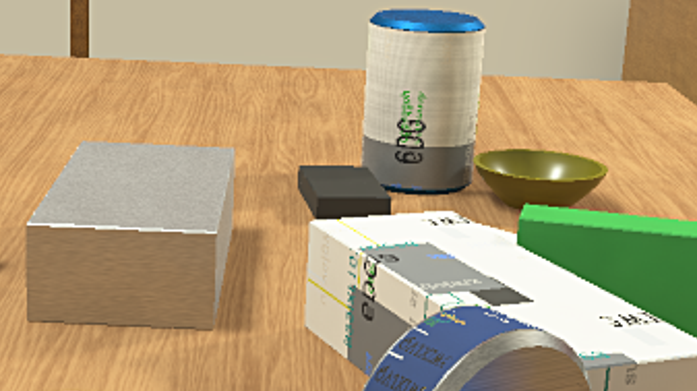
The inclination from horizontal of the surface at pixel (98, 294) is 90°.
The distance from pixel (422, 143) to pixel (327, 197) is 95 millimetres.
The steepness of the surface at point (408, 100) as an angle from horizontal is 90°.
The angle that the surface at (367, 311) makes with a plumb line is 0°.
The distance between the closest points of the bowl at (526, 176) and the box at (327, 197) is 63 millimetres.
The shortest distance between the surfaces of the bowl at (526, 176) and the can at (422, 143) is 6 millimetres.
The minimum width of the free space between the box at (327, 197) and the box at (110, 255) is 54 millimetres.
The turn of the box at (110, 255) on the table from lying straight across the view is 89°.
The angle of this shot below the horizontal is 14°.
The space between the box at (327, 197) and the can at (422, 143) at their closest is 5 millimetres.
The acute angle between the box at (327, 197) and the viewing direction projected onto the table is 11°.
